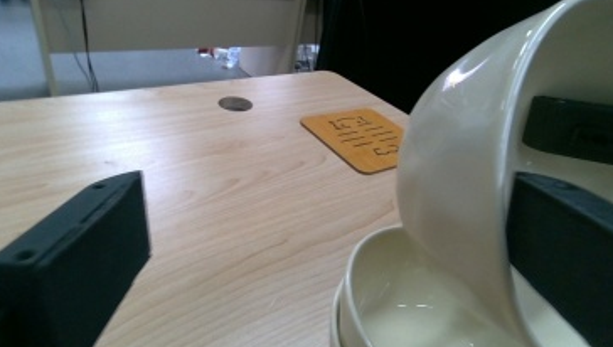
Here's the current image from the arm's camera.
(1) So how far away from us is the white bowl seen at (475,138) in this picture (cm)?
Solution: 9.5
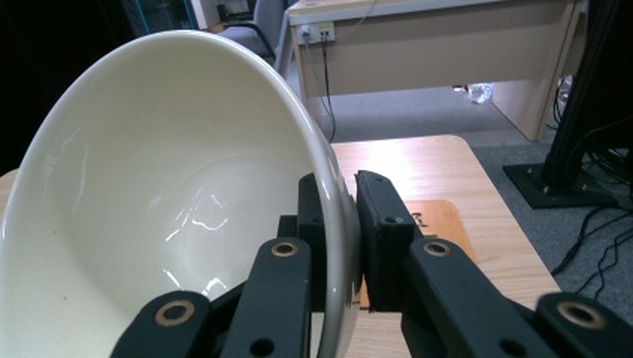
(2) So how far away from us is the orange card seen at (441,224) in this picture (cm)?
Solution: 33.9
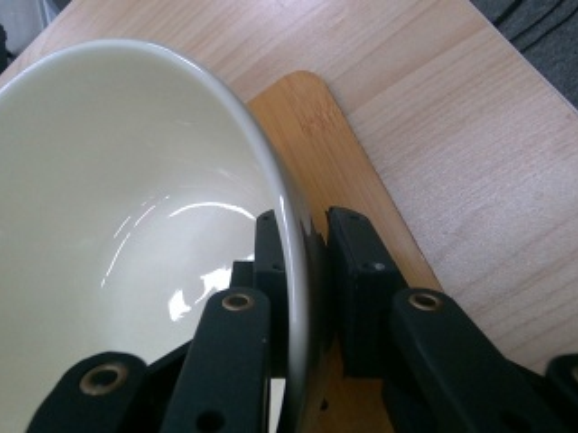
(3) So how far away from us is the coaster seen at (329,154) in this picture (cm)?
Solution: 14.0
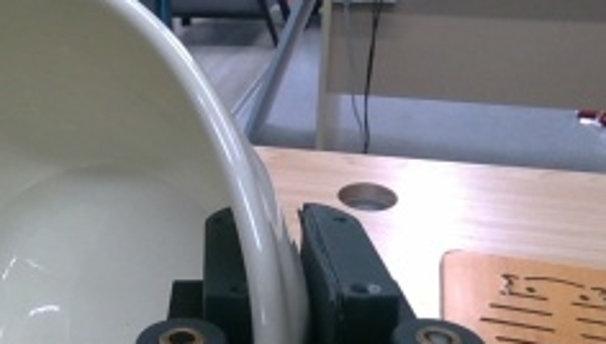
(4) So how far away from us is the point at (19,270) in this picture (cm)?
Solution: 16.7
